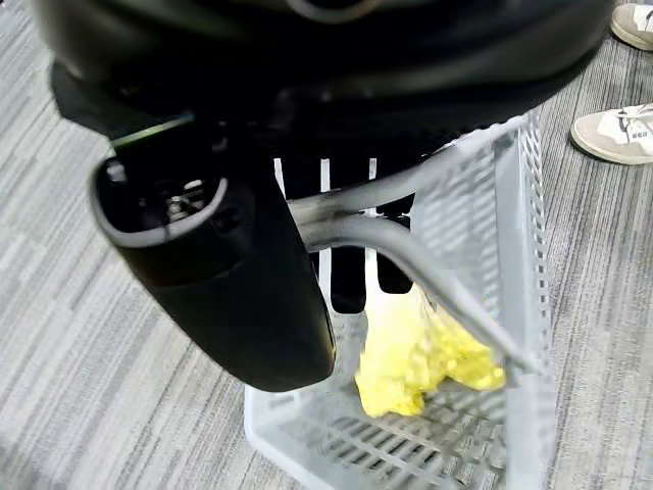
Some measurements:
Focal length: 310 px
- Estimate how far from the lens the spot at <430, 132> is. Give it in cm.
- Roughly 6 centimeters
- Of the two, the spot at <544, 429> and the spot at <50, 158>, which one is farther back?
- The spot at <50, 158>
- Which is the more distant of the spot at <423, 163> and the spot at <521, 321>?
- The spot at <521, 321>
